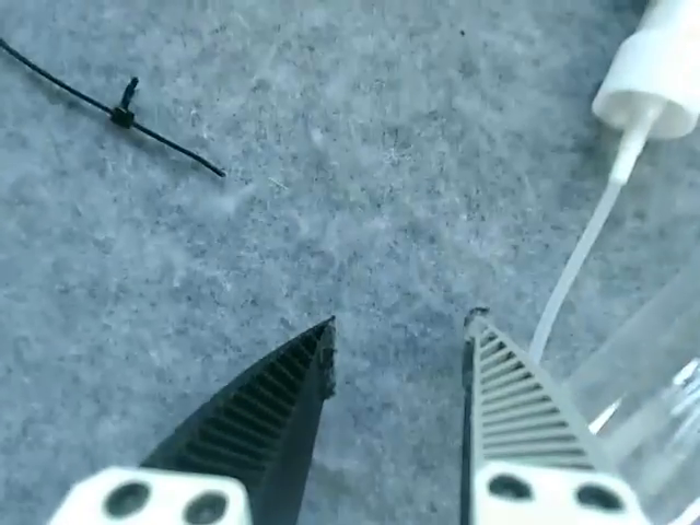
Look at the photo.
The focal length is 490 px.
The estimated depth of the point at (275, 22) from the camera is 0.141 meters.
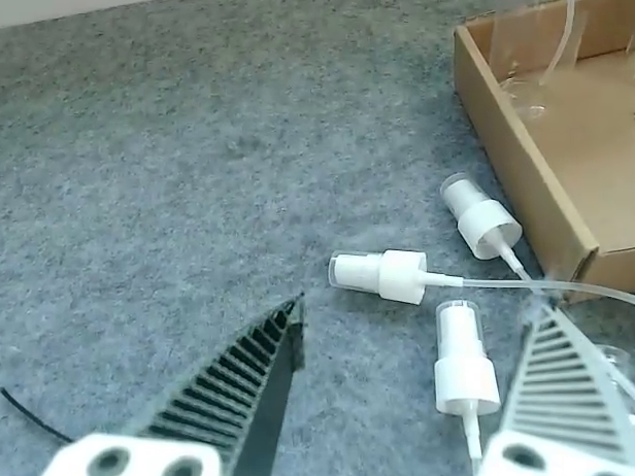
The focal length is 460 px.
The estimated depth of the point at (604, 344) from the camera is 0.187 meters.
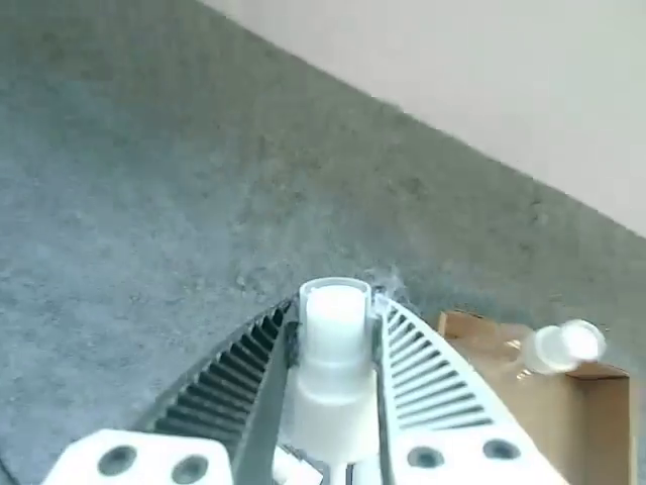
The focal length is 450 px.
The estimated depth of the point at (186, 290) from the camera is 0.319 meters.
